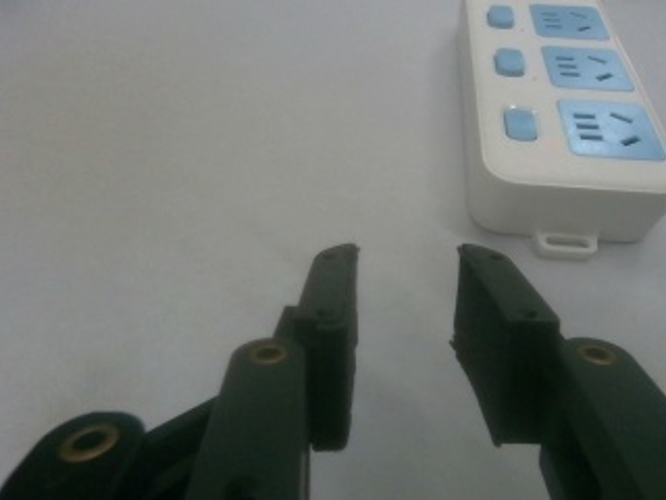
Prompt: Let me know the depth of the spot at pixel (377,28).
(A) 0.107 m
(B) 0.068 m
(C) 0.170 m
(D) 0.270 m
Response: (D)

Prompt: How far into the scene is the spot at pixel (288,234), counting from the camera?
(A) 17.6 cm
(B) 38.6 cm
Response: (A)

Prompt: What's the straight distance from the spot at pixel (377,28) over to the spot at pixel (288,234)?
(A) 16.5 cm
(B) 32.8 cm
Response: (A)

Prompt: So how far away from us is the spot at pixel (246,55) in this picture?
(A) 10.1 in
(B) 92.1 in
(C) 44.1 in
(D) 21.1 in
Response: (A)

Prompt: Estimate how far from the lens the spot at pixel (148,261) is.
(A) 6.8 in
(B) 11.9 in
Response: (A)

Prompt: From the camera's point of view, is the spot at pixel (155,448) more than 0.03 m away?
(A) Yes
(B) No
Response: (A)

